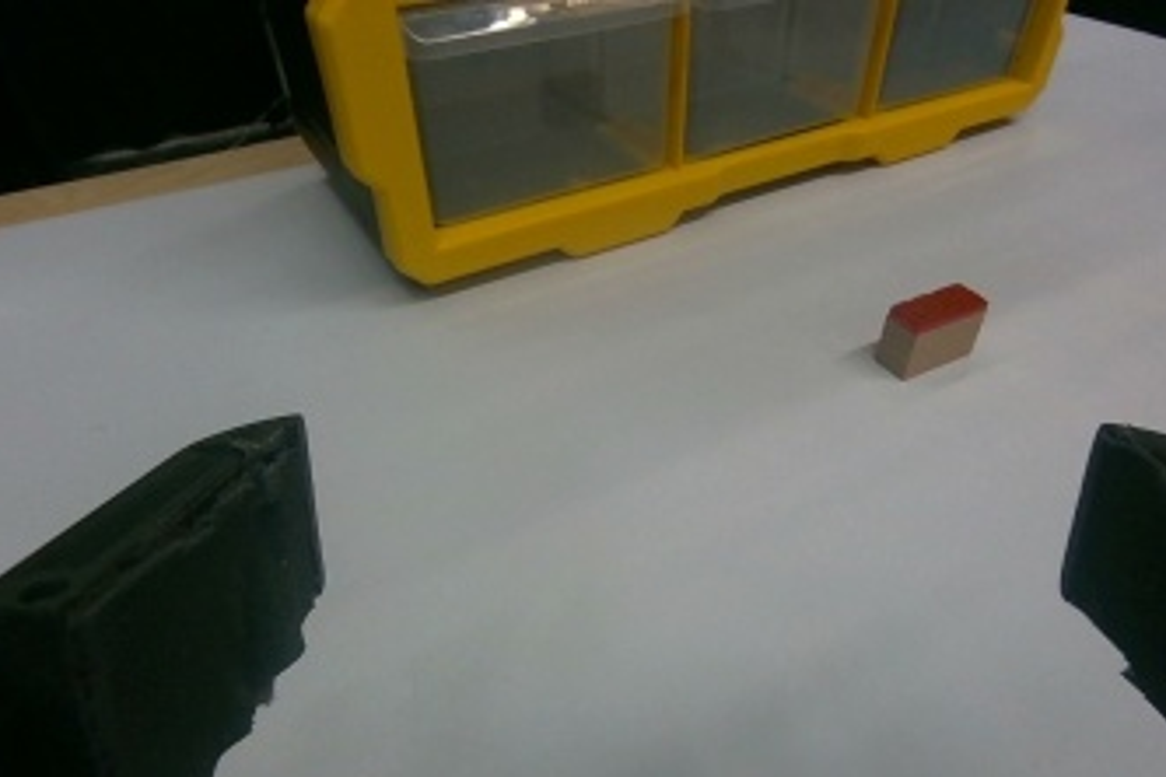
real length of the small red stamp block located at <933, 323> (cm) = 4.1
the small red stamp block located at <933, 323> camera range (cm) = 26.3
